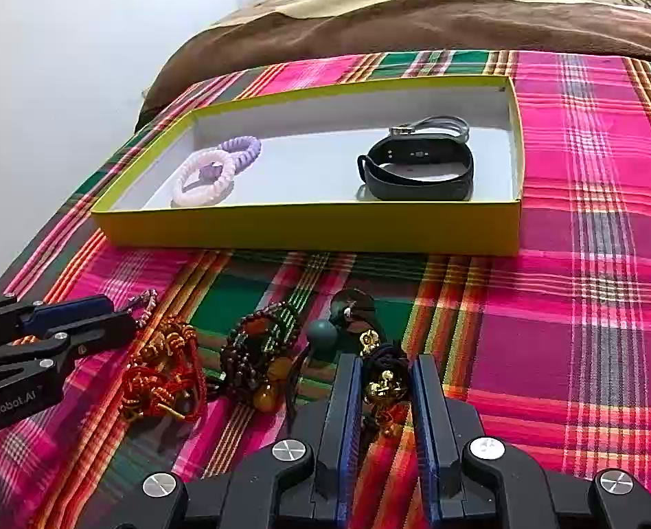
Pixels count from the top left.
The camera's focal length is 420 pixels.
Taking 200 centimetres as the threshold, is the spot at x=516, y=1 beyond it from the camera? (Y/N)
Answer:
N.
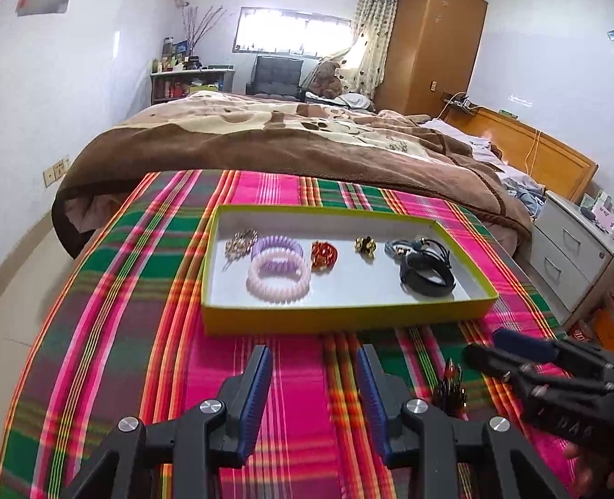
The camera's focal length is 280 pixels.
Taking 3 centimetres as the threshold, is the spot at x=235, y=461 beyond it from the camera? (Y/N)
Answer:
Y.
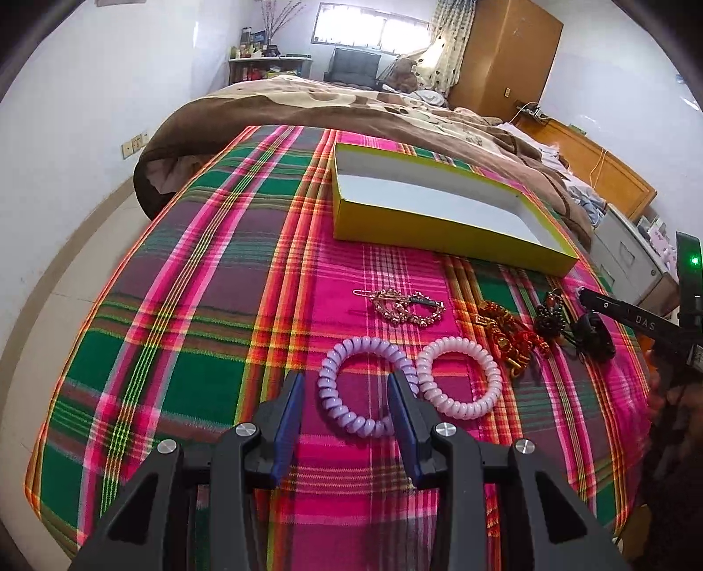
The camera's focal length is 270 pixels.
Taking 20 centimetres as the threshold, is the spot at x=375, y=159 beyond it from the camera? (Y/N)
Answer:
Y.
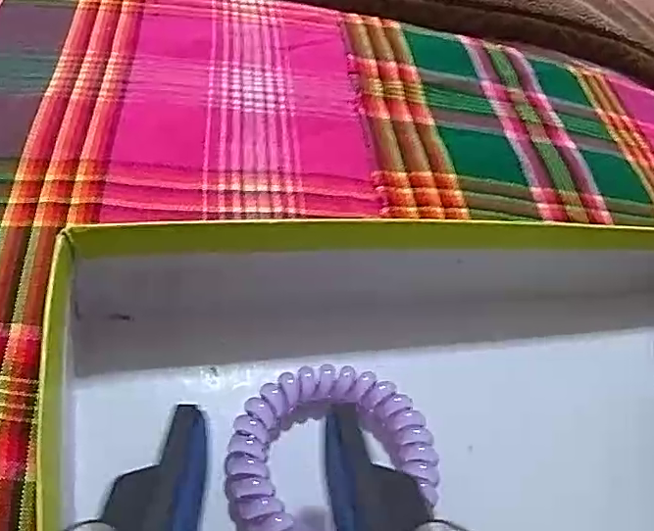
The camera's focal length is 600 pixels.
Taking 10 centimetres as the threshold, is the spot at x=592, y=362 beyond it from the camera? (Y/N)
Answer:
Y.
